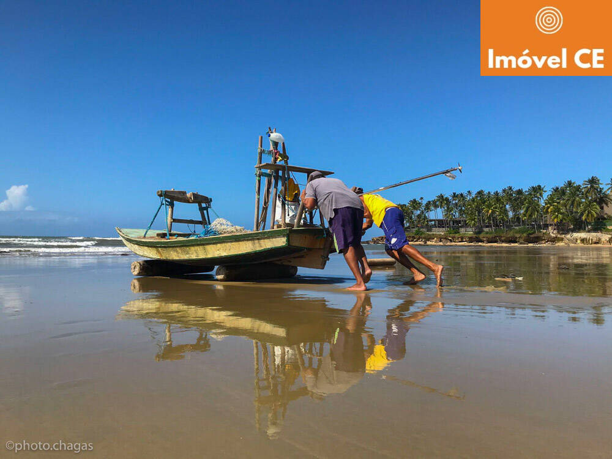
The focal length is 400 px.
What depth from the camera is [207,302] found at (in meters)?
5.58

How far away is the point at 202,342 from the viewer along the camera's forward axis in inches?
127

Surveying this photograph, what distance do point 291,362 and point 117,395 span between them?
1061 millimetres

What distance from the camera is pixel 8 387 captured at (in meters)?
2.27

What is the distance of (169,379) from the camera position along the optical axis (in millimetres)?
2369

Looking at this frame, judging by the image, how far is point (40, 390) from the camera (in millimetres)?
2209

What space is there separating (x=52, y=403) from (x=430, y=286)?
6.13 m

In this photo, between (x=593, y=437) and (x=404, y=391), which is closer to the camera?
(x=593, y=437)

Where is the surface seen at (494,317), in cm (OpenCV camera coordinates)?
(196, 92, 411)

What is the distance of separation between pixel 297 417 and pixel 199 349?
1427 mm

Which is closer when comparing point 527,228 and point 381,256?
point 381,256

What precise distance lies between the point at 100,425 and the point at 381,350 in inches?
73.0

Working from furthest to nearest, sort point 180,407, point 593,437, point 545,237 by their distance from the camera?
1. point 545,237
2. point 180,407
3. point 593,437

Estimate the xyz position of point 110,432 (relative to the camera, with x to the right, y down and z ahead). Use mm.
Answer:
(-863, 895, 1743)

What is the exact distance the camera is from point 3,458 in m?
1.58

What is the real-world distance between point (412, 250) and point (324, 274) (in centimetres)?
396

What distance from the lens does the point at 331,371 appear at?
2.46 m

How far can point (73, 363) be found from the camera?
270 centimetres

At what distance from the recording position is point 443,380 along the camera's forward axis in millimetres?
2287

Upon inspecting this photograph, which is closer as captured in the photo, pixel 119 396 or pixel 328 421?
pixel 328 421

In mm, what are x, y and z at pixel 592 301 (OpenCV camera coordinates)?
(3722, 936, 5141)

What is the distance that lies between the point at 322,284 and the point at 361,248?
1337 millimetres

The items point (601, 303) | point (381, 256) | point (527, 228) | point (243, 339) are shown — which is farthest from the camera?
point (527, 228)
